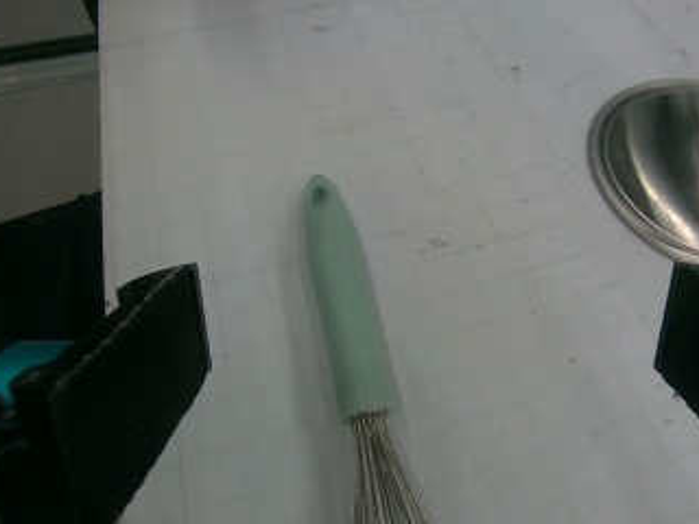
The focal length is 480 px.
Input: Which is further off, the spot at pixel (x=566, y=455) or the spot at pixel (x=608, y=184)? Use a full sentence.
Output: When the spot at pixel (x=566, y=455) and the spot at pixel (x=608, y=184) are compared by camera distance, the farther is the spot at pixel (x=608, y=184).
Input: Say the depth of the spot at pixel (x=127, y=359). Use a full sentence.
Output: The estimated depth of the spot at pixel (x=127, y=359) from the camera is 0.067 m.
Input: depth from camera for the spot at pixel (x=320, y=385)
Use a full sentence.
Output: The depth of the spot at pixel (x=320, y=385) is 0.207 m.
Input: What distance is the spot at pixel (x=278, y=252) from the camera at? Use a full sentence.
Output: The range from the camera to the spot at pixel (x=278, y=252) is 0.241 m.
Input: How far away does the spot at pixel (x=689, y=31) sit from the point where this was shot? Use a full sentence.
Output: Relative to the camera, the spot at pixel (x=689, y=31) sits at a depth of 0.319 m.
Input: How much distance separates the camera from the spot at pixel (x=510, y=350)? Use a full sentence.
Output: The distance from the camera to the spot at pixel (x=510, y=350) is 0.210 m.
